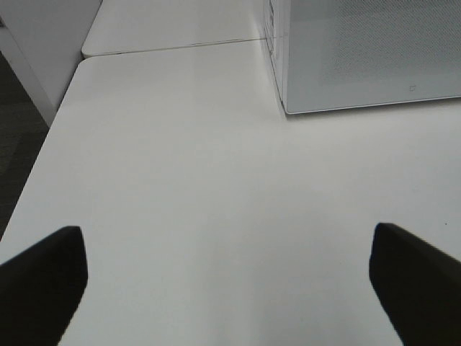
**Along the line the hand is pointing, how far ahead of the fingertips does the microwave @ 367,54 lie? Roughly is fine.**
In the gripper's forward direction, the gap from the tips to the microwave @ 367,54 measures 36cm.

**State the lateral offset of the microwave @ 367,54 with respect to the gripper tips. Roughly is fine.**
To line the gripper up with the microwave @ 367,54, it needs to move 18cm right.

